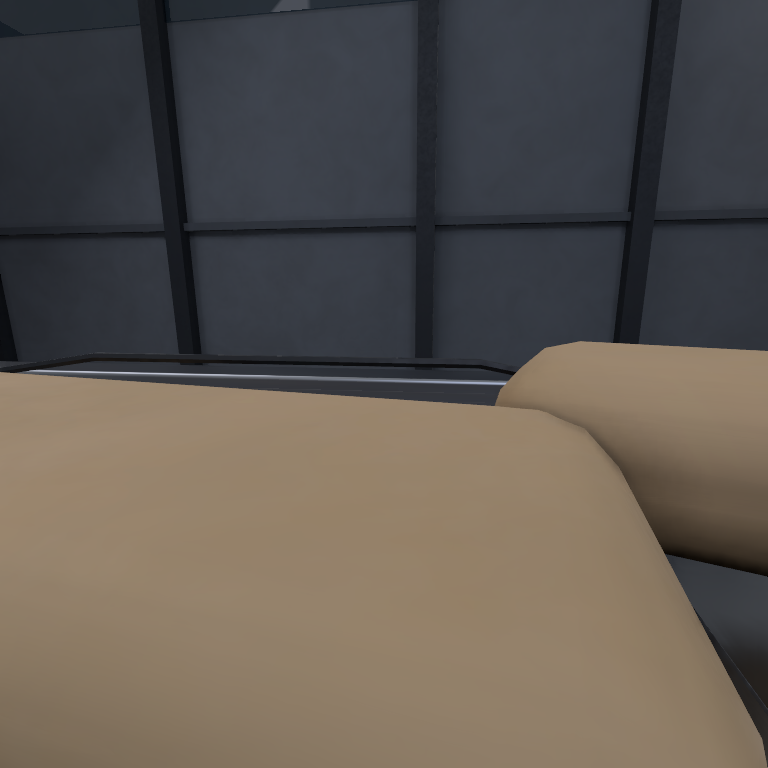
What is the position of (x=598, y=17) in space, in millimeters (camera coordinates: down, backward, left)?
(-2898, -3574, -1696)

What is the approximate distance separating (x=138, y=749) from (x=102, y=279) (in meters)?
5.500

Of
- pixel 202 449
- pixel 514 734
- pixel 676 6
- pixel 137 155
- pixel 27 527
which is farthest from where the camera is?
pixel 137 155

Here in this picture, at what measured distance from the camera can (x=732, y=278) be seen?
3.879m

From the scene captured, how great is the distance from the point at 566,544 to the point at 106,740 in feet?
0.497

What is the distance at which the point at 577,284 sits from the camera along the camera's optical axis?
13.321 ft

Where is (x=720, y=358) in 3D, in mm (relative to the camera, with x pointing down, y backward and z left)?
(-19, -342, -255)

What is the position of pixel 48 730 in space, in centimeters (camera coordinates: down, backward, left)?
(9.7, -12.7, 9.4)

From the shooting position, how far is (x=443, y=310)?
4276mm

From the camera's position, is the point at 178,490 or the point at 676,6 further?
the point at 676,6

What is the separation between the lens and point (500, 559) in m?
0.153

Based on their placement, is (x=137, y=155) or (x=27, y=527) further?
(x=137, y=155)

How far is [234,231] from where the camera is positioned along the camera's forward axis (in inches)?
172.06

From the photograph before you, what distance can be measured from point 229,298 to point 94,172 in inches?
69.55

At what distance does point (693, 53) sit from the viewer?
354.5cm

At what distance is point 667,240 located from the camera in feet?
12.725

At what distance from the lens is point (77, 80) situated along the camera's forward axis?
4237 mm

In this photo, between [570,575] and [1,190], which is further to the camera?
[1,190]

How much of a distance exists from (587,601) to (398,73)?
15.119 feet

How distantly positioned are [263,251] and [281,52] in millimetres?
1689

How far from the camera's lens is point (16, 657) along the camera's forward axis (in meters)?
0.139

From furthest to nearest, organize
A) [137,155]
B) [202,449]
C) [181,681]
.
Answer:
[137,155] → [202,449] → [181,681]

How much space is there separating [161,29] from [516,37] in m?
3.044
